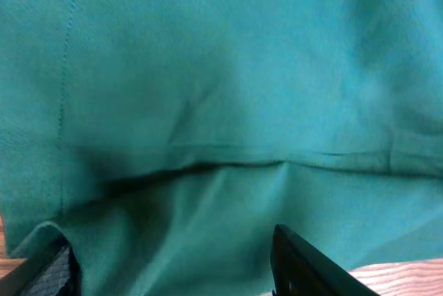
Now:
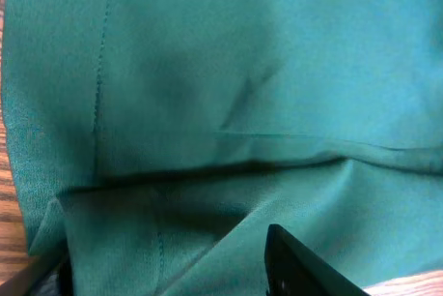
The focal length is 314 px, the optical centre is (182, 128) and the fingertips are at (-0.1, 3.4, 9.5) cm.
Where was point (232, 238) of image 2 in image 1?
[189, 238]
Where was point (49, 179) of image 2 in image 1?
[24, 191]
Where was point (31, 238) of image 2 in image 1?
[13, 245]
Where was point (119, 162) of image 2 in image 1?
[81, 173]
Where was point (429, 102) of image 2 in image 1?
[361, 112]
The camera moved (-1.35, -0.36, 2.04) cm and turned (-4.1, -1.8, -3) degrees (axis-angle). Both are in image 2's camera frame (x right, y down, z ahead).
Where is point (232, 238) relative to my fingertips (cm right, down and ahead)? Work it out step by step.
Same point in image 1: (189, 238)
Lens distortion: small
With the camera's turn undone = (189, 238) rotated by (4.1, 1.8, 3) degrees = (194, 214)
Shift in x = 194 - 232 = -38 px
Pixels from centre = 194 - 182 = 12 px
Depth = (focal length · move right - pixels from centre · move ahead) / shift = (314 · (-1.35) - 12 · 2.04) / (-38) = (-423.9 - 24.48) / (-38) = -448.38 / (-38) = 11.8 cm
Right of the camera = (x - centre x) · depth / focal length = (232 - 182) · 11.8 / 314 = 1.9 cm
Down from the camera = (y - centre y) · depth / focal length = (238 - 128) · 11.8 / 314 = 4.1 cm
Offset = (right, down, depth) - fingertips = (1.9, 4.1, 11.8) - (-0.1, 3.4, 9.5) = (2.0, 0.7, 2.3) cm
Between the fingers? no
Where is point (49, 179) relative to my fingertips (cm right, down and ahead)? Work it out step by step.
Same point in image 1: (24, 191)
Lens distortion: small
With the camera's turn undone = (24, 191) rotated by (4.1, 1.8, 3) degrees = (35, 159)
Shift in y = 159 - 179 = -20 px
Pixels from centre = 159 - 128 = 31 px
Depth = (focal length · move down - pixels from centre · move ahead) / shift = (314 · (-0.36) - 31 · 2.04) / (-20) = (-113.04 - 63.24) / (-20) = -176.28 / (-20) = 8.8 cm
Right of the camera = (x - centre x) · depth / focal length = (49 - 182) · 8.8 / 314 = -3.7 cm
Down from the camera = (y - centre y) · depth / focal length = (179 - 128) · 8.8 / 314 = 1.4 cm
Offset = (right, down, depth) - fingertips = (-3.7, 1.4, 8.8) - (-0.1, 3.4, 9.5) = (-3.6, -2.0, -0.7) cm
Between the fingers? no
